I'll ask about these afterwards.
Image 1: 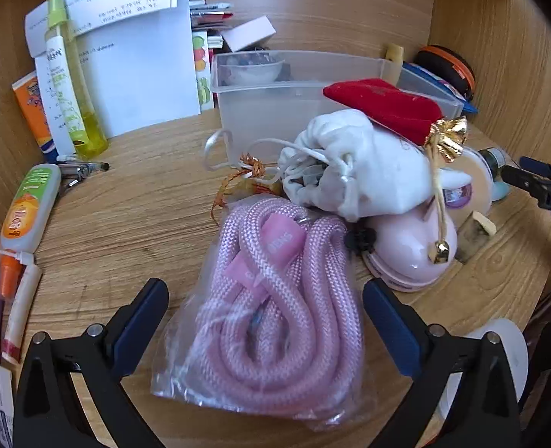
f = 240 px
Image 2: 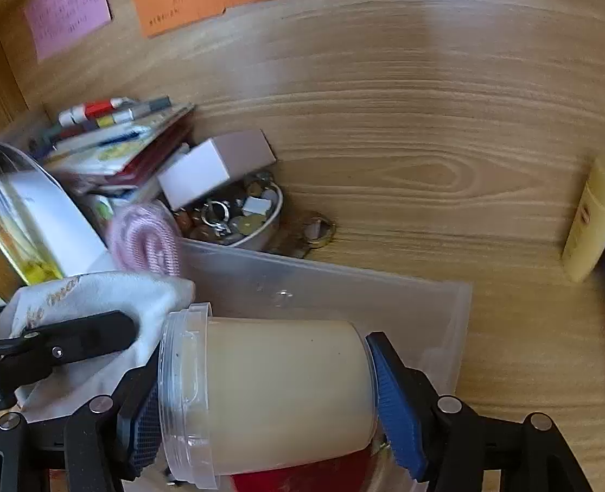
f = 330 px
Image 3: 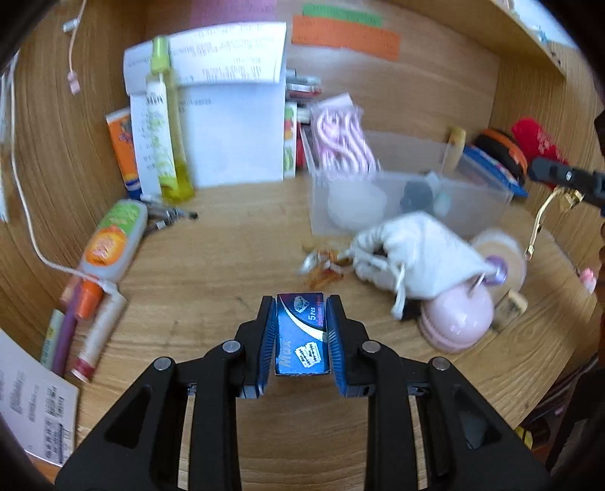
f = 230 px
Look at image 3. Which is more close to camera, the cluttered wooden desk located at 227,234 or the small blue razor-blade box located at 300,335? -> small blue razor-blade box
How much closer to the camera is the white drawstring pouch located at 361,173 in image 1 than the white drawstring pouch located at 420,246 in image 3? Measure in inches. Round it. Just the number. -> 1
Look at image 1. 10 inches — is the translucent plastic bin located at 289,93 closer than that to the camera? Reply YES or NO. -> YES
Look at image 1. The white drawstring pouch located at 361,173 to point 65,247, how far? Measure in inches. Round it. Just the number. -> 8
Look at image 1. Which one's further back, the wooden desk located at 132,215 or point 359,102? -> wooden desk located at 132,215
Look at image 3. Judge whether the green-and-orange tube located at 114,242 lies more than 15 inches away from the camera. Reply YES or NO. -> NO
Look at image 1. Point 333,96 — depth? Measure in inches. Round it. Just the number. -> 5
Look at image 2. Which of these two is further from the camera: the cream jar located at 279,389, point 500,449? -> cream jar located at 279,389
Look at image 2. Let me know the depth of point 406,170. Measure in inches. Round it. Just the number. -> 10
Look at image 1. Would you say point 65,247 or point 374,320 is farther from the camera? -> point 65,247
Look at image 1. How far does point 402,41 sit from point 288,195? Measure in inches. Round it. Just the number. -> 21
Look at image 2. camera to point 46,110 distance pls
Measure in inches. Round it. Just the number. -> 13
